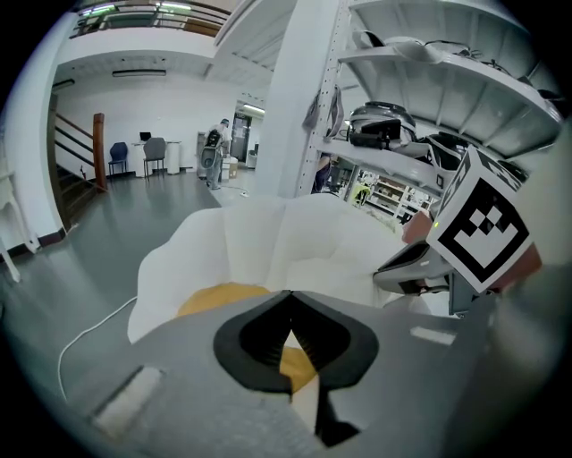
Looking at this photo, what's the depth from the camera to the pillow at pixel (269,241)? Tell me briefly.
The pillow at pixel (269,241) sits about 18.1 inches away.

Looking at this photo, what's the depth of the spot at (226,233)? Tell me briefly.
The spot at (226,233) sits about 17.9 inches away.

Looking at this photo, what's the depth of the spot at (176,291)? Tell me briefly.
The spot at (176,291) sits about 12.5 inches away.

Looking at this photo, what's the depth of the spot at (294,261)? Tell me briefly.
The spot at (294,261) sits about 16.5 inches away.

